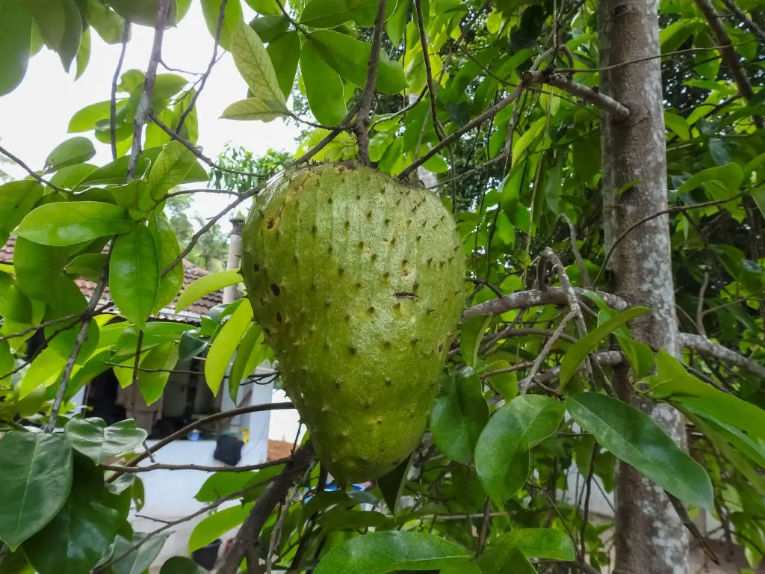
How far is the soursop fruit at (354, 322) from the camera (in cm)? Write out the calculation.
Opposite edges: (354, 161), (354, 483)
Physical size ≈ 27.4 cm
Size in the image = 483 - 161 = 322 px
Focal length ≈ 490 px
Depth = focal length × physical size / size in the image = 490 × 27.4 / 322 = 41.7 cm
